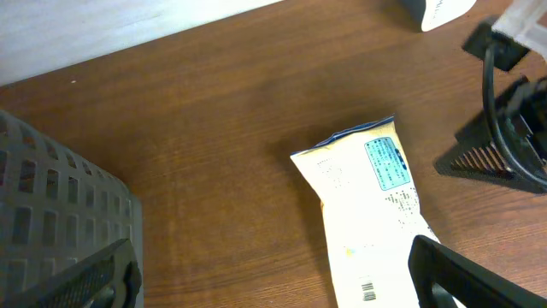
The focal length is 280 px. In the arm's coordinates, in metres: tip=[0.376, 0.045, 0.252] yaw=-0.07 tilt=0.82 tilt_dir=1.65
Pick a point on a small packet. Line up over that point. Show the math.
Small packet: at (354, 169)
Going straight down, the gripper lands at: (306, 256)
Gap right in the image: about 0.060 m
Gap up in the image: about 0.094 m
Image right, in the arm's axes = (cos(yaw), sin(yaw)) = (cos(-0.07), sin(-0.07)) = (0.998, -0.070)
Image up, in the arm's axes = (-sin(yaw), cos(yaw)) = (0.070, 0.998)
Move = gap right * image right + gap up * image up = 0.060 * (0.998, -0.070) + 0.094 * (0.070, 0.998) = (0.066, 0.090) m
Target = tip + move = (0.376, 0.045) + (0.066, 0.090) = (0.442, 0.135) m
Length of the move = sqrt(0.066^2 + 0.090^2) = 0.112 m
Lined up before the move (within 0.02 m)? 0.112 >= 0.02, so no
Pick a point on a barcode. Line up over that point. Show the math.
Barcode: at (371, 294)
Going straight down, the gripper lands at: (306, 256)
Gap right in the image: about 0.070 m
Gap up in the image: about -0.039 m
Image right, in the arm's axes = (cos(yaw), sin(yaw)) = (cos(-0.07), sin(-0.07)) = (0.998, -0.070)
Image up, in the arm's axes = (-sin(yaw), cos(yaw)) = (0.070, 0.998)
Move = gap right * image right + gap up * image up = 0.070 * (0.998, -0.070) + (-0.039) * (0.070, 0.998) = (0.067, -0.044) m
Target = tip + move = (0.376, 0.045) + (0.067, -0.044) = (0.443, 0.001) m
Length of the move = sqrt(0.067^2 + (-0.044)^2) = 0.080 m
Lined up before the move (within 0.02 m)? 0.080 >= 0.02, so no
